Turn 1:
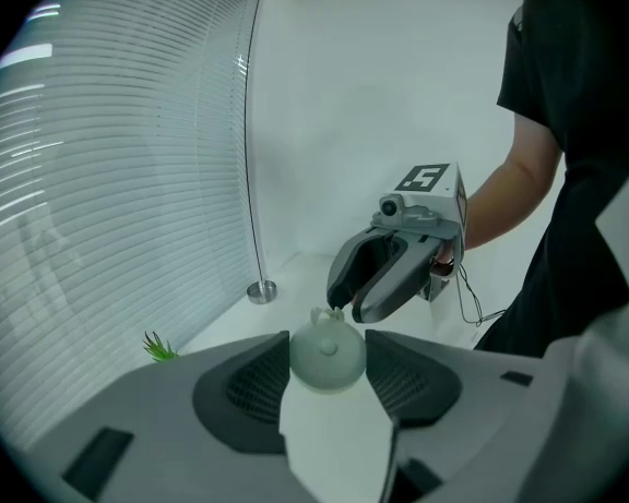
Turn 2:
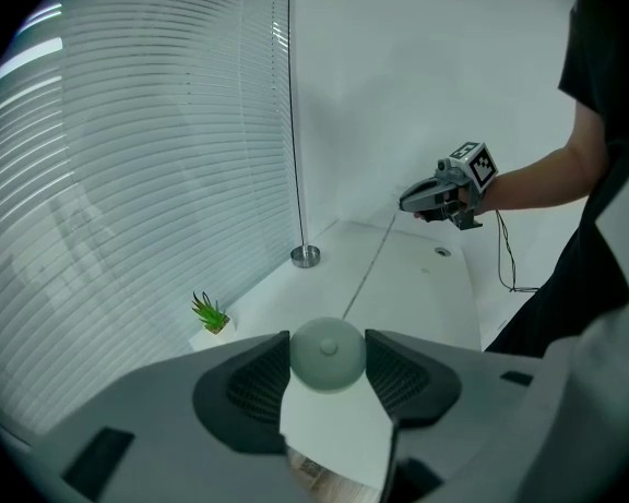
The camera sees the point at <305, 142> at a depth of 502 mm.
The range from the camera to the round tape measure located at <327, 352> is 94 mm.
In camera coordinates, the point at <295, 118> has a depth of 431 mm.
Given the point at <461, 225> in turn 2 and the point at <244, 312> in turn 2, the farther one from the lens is the point at <244, 312> in turn 2.
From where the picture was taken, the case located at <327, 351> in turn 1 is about 93 mm away.
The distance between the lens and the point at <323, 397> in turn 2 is 230 mm.
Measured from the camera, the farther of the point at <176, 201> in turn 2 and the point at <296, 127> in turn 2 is the point at <296, 127> in turn 2.
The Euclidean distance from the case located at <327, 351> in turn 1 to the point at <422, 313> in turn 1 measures 454 mm.
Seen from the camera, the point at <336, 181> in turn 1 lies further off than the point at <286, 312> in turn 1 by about 190 mm.
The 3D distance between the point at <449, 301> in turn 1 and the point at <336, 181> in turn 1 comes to 729 mm.
